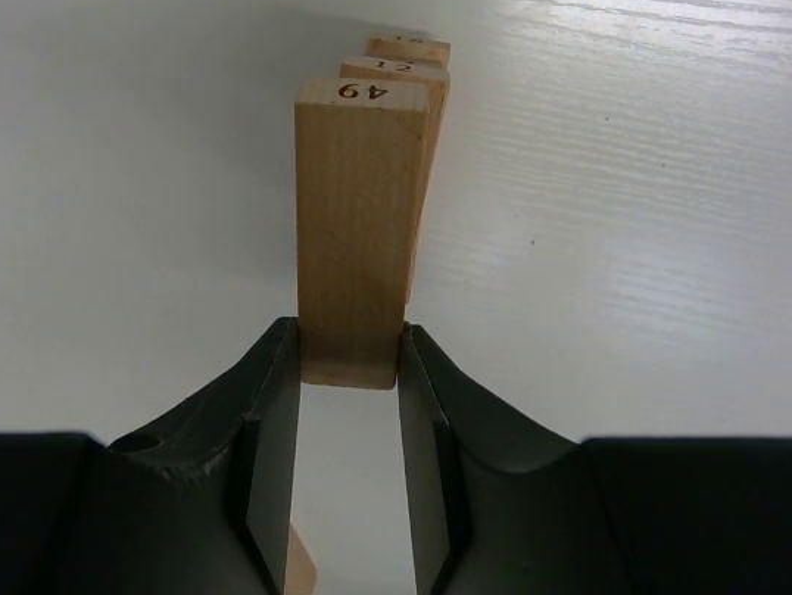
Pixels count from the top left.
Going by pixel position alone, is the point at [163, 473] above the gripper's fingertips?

No.

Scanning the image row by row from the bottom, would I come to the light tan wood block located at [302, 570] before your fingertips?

Yes.

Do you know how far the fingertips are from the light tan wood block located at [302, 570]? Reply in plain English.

I'd put it at 8.6 inches.

